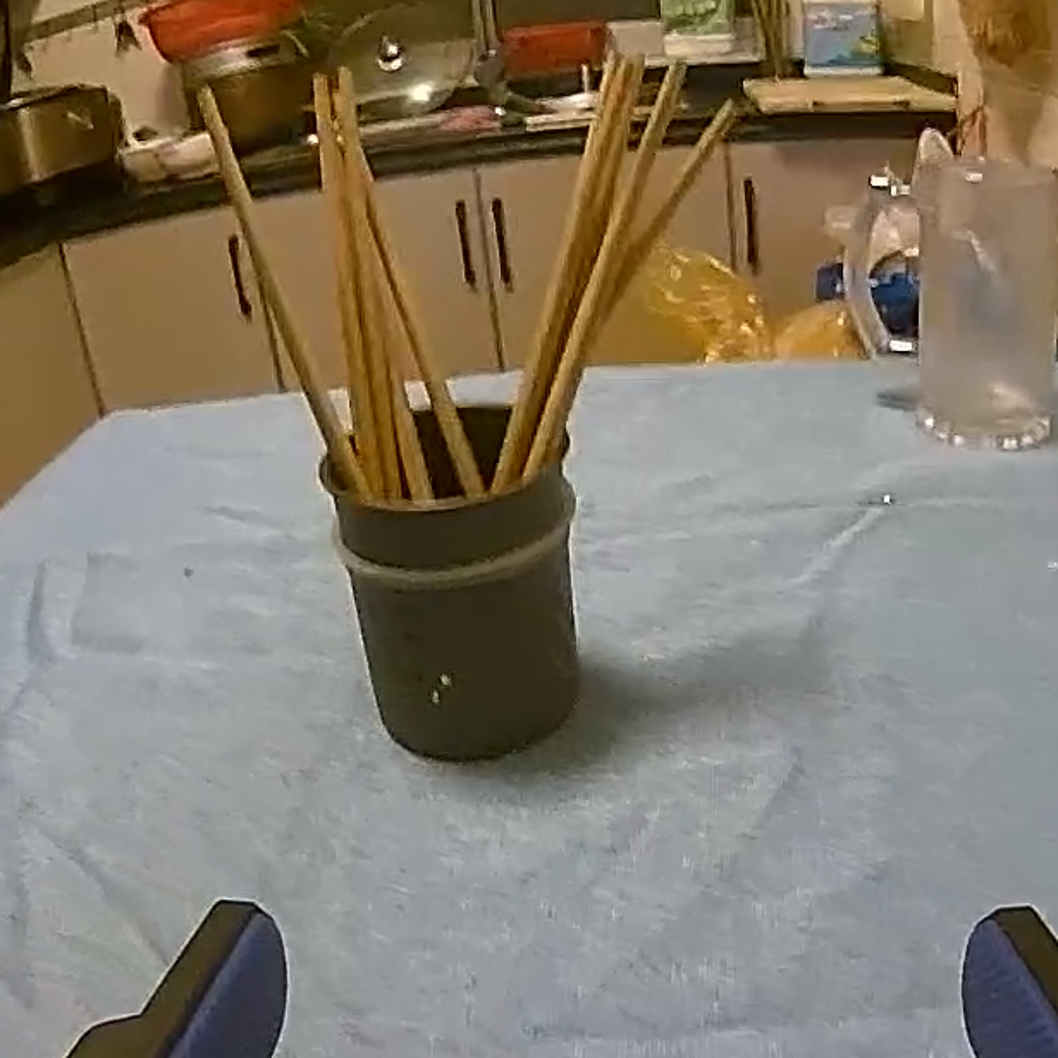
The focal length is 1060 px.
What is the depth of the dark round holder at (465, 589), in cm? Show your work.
Real span ~ 7.1 cm
Opposite edges: (357, 612), (572, 606)
Span in the image = sqrt((572 - 357)**2 + (612 - 606)**2) = 215 px
Depth = focal length * real span / span in the image = 1060 * 7.1 / 215 = 35.0 cm
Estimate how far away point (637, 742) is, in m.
0.365
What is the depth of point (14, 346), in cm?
139.9
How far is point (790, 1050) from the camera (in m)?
0.254
